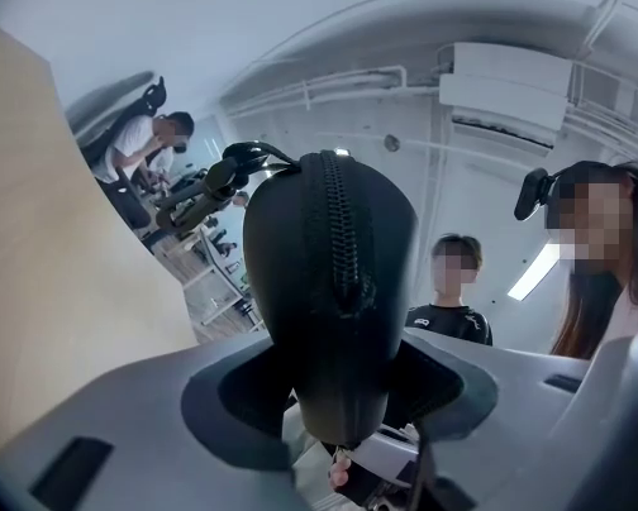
[request] is point <239, 313> behind point <252, 81> depth-wise
[reply] Yes.
[request] Say how far point <305, 123> is from point <239, 313>. [meters]
[reply] 4.80 metres.
[request] Give the depth of point <208, 122> relative to the camera. [meters]
[reply] 3.72 metres.
[request] Quick one: how much further out is point <305, 123> than point <285, 99>? [meters]
[reply] 1.10 metres.
[request] Is point <222, 81> or is point <291, 130> the farther one from the camera?
[reply] Point <291, 130>.
[request] How far is it from point <291, 130> over to point <222, 81>? [meters]
[reply] 2.45 metres.
